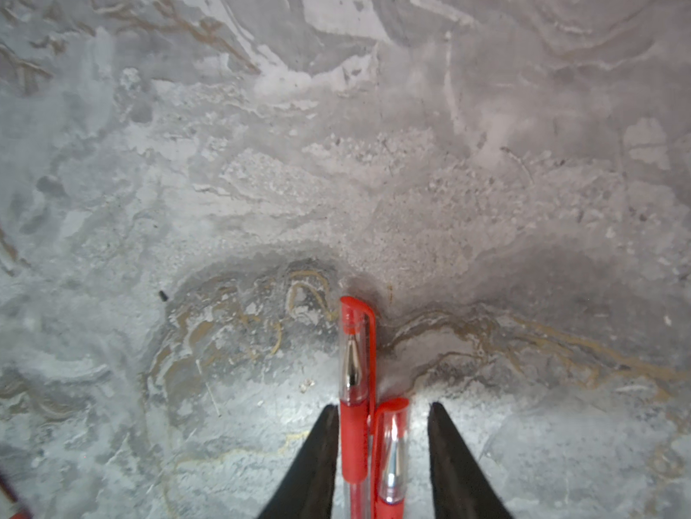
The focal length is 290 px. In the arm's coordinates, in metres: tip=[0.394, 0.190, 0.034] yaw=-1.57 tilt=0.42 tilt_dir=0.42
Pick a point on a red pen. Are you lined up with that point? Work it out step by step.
Red pen: at (389, 469)
Going straight down, the gripper lands at: (387, 389)
Error right in the picture ≈ 0.002 m
Error up in the picture ≈ -0.028 m
Picture right, in the arm's axes = (cos(yaw), sin(yaw)) = (cos(-1.57), sin(-1.57)) = (0.001, -1.000)
Picture up, in the arm's axes = (-sin(yaw), cos(yaw)) = (1.000, 0.001)
Move = error right × picture right + error up × picture up = 0.002 × (0.001, -1.000) + (-0.028) × (1.000, 0.001) = (-0.028, -0.002) m
Target = tip + move = (0.394, 0.190) + (-0.028, -0.002) = (0.366, 0.188) m
Distance to move = √((-0.028)² + (-0.002)²) = 0.028 m
Lined up (within 0.02 m)? 0.028 ≥ 0.02, so no
